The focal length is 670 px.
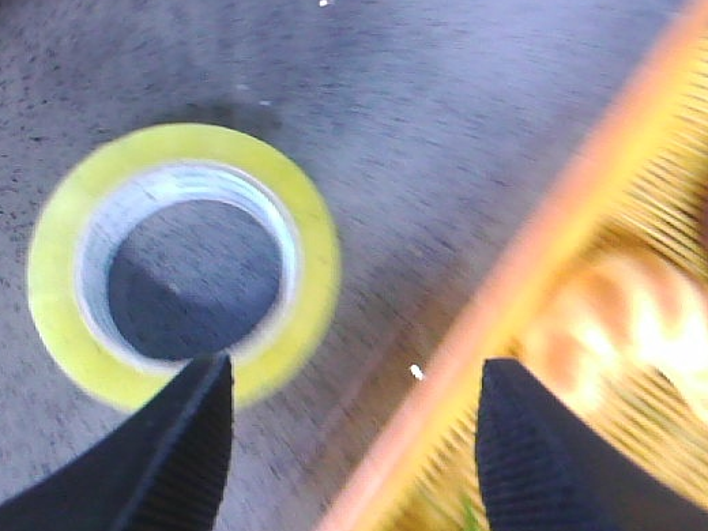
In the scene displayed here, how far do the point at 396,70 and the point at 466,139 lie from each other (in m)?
0.05

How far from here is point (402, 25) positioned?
0.34 meters

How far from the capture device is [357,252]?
315 mm

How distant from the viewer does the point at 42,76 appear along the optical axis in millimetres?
298

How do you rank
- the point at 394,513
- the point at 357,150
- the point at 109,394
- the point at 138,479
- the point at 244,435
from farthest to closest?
the point at 357,150 → the point at 244,435 → the point at 394,513 → the point at 109,394 → the point at 138,479

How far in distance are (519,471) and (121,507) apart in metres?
0.05

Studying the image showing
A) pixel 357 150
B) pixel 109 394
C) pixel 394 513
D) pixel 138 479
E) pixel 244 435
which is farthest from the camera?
pixel 357 150

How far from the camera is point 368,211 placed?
12.54 inches

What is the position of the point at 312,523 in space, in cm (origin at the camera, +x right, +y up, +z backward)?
(-1.8, -11.1, -29.6)

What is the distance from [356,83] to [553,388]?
0.17 m

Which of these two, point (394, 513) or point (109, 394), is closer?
point (109, 394)

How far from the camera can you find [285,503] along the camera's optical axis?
296mm

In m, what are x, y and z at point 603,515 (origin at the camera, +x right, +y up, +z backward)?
(0.026, -0.026, -0.070)

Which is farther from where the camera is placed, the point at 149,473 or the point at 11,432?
the point at 11,432

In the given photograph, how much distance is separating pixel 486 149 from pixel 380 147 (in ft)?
0.17

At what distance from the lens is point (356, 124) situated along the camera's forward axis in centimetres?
32.4

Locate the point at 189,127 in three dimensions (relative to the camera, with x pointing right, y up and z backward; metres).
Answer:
(-0.065, 0.055, -0.266)

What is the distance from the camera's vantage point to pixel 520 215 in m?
0.33

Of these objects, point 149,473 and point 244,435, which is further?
point 244,435

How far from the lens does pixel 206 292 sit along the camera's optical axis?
0.987ft

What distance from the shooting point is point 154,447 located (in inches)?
3.25

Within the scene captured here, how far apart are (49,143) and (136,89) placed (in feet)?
0.15

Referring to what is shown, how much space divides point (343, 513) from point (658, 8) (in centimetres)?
30.1
